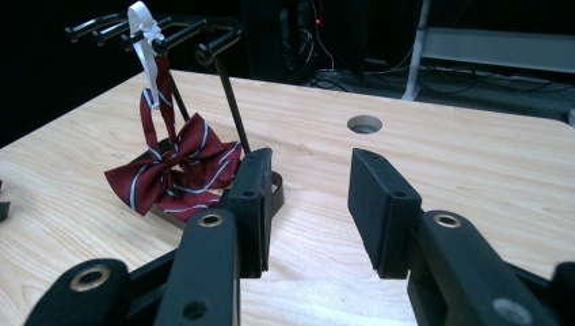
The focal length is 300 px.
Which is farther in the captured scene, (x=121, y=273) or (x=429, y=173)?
(x=429, y=173)

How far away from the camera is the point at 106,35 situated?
0.848ft

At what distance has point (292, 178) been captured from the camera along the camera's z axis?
35.9cm

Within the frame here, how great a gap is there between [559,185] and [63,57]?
114.4 centimetres

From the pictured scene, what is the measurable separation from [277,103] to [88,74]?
0.775 m

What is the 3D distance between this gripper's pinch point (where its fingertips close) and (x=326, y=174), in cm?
24.9

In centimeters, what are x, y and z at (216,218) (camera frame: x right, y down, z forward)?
(-1.7, 1.4, 7.3)

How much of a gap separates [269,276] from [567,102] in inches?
76.68

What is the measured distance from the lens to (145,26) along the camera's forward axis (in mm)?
240

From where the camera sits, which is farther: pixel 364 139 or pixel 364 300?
pixel 364 139

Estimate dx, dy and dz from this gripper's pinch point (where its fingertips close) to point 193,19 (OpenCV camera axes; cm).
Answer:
(-8.7, -12.6, 13.2)

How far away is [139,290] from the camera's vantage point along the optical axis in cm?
6.2

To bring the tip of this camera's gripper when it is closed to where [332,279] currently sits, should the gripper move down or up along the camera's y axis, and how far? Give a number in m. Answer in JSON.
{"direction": "down", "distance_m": 0.095}

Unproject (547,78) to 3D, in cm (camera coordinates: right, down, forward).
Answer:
(143.8, -46.7, 161.8)

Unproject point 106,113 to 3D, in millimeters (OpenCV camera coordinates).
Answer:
(-342, -93, 555)

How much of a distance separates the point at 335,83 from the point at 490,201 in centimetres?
166.7

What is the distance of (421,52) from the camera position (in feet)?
4.843

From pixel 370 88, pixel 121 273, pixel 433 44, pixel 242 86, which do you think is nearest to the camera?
pixel 121 273

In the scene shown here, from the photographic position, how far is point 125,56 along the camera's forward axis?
105.6cm

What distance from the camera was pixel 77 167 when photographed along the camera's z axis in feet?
1.418

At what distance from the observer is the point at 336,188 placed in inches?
13.36

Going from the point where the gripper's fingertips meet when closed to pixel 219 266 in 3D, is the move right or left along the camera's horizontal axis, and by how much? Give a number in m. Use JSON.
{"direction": "left", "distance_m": 0.022}

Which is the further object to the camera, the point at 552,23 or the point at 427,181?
the point at 552,23

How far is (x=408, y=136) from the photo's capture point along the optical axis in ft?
1.299

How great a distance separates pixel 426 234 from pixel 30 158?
0.595 m

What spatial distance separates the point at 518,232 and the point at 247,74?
1.730 metres

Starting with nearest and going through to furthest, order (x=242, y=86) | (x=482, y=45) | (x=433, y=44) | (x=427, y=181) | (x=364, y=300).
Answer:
(x=364, y=300) → (x=427, y=181) → (x=242, y=86) → (x=482, y=45) → (x=433, y=44)
